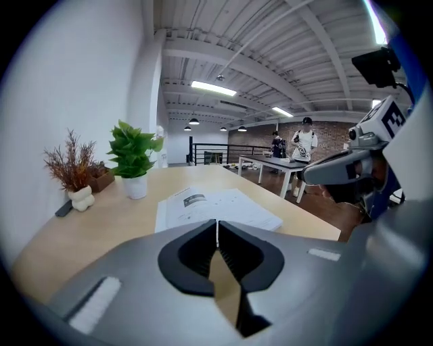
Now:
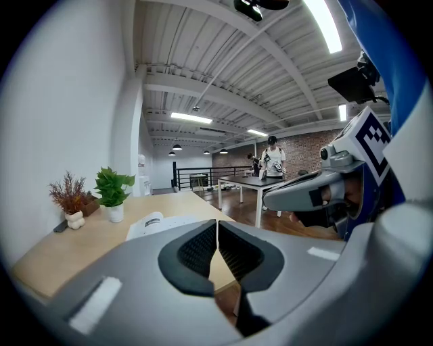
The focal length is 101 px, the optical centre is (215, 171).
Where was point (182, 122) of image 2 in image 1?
[201, 94]
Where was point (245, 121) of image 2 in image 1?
[271, 97]
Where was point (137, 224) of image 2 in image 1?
[169, 201]
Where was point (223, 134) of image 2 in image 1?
[244, 110]
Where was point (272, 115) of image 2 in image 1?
[301, 96]
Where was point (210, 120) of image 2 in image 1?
[234, 92]
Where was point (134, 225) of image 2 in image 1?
[165, 202]
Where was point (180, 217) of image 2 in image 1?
[225, 194]
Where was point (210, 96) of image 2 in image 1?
[237, 65]
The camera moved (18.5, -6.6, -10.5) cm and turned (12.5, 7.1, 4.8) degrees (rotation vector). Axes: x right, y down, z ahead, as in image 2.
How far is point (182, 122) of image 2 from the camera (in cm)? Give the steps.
Match in image 1: (201, 94)
Lens distortion: too large to triangulate
Depth ≈ 365.8 cm
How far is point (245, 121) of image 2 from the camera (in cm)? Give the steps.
Match in image 1: (271, 97)
Lens distortion: too large to triangulate
Depth ≈ 412.6 cm
